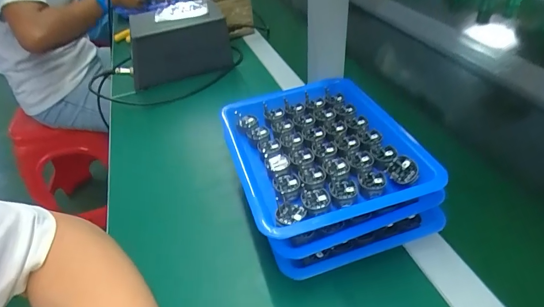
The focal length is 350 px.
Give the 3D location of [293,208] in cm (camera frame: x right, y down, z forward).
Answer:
(1.9, 4.9, 31.1)

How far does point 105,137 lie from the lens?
1027 millimetres

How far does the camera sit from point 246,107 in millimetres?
441

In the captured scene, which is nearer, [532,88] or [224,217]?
[224,217]

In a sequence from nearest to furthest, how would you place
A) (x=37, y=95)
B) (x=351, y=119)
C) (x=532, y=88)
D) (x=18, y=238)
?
(x=18, y=238), (x=351, y=119), (x=37, y=95), (x=532, y=88)

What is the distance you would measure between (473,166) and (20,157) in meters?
1.698

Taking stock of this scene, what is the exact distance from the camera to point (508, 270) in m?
0.996

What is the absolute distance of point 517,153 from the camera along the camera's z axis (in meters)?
1.407

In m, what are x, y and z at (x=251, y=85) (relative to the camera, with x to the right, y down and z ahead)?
(-0.039, -0.130, 0.670)

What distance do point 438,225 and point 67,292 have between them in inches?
12.99

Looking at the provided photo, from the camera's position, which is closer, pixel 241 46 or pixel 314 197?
pixel 314 197

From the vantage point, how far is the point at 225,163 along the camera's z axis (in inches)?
18.11

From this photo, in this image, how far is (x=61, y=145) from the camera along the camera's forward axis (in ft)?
3.500

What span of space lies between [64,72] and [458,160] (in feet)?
4.779

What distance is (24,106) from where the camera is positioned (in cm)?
100.1

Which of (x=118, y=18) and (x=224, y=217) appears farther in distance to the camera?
(x=118, y=18)

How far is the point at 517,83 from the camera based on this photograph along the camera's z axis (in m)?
1.195

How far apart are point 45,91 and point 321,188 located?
936 millimetres

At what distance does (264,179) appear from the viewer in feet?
1.155

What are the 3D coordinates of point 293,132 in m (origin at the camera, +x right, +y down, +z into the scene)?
(0.025, -0.023, 0.392)

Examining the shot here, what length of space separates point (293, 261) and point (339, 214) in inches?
2.67

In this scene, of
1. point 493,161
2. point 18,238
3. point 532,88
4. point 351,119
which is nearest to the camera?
point 18,238

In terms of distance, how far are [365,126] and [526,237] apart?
0.892m
